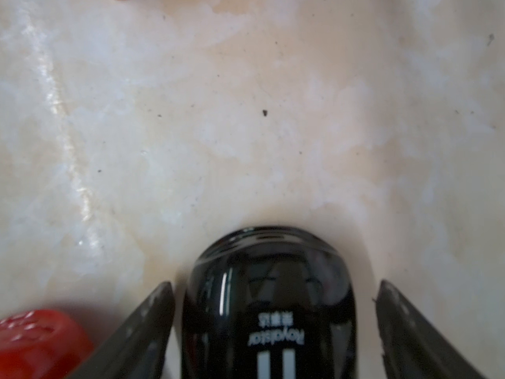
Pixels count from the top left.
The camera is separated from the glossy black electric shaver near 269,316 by 8 cm.
